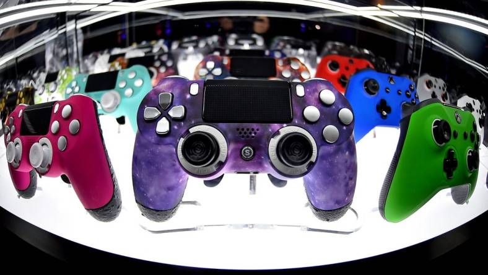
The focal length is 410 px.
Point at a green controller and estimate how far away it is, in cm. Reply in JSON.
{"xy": [431, 158], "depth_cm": 34.1}
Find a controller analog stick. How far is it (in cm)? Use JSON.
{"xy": [200, 148], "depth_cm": 32.4}
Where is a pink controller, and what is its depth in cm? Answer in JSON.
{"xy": [62, 152], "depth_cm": 34.2}
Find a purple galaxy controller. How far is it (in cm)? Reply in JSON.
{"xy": [244, 140], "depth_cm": 32.7}
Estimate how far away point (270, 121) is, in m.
0.324
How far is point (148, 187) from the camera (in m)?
0.340
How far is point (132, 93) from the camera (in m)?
0.509
